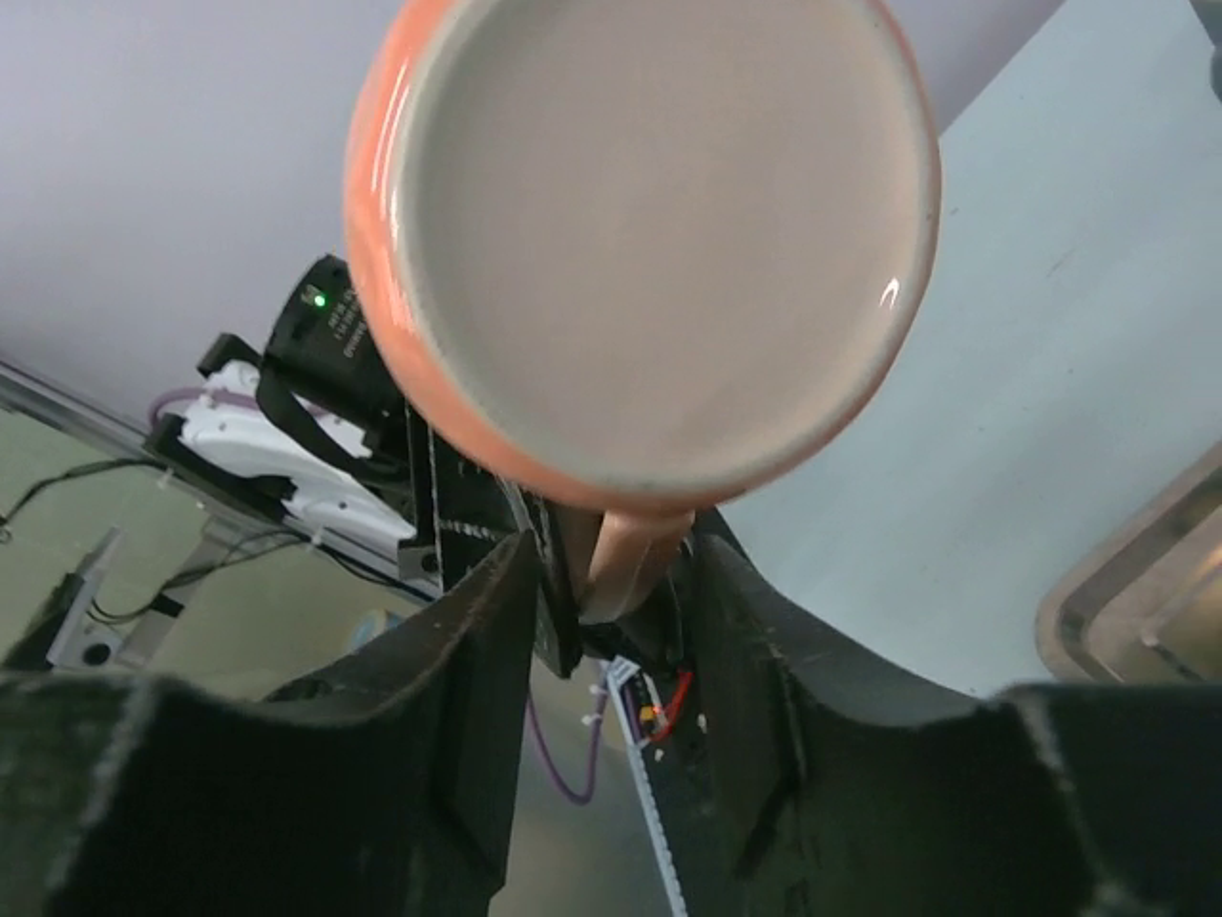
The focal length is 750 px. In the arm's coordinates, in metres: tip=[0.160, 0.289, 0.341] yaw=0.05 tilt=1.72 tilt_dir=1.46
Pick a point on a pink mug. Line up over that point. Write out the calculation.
Pink mug: pixel (642, 220)
Going straight down, the gripper lands at: (613, 547)
Offset right in the image: about 0.055 m
Offset up in the image: about -0.016 m, ignoring height (the point only appears above the landing spot because of the viewpoint)
Image right, in the arm's axes = (cos(yaw), sin(yaw)) = (cos(0.05), sin(0.05)) = (0.999, 0.050)
Image up, in the arm's axes = (-sin(yaw), cos(yaw)) = (-0.050, 0.999)
Move = offset right * image right + offset up * image up = 0.055 * (0.999, 0.050) + (-0.016) * (-0.050, 0.999) = (0.056, -0.013) m
Target = tip + move = (0.160, 0.289) + (0.056, -0.013) = (0.216, 0.276) m
Length of the move = sqrt(0.056^2 + (-0.013)^2) = 0.057 m
Lined up before moving (within 0.02 m)? 0.057 >= 0.02, so no
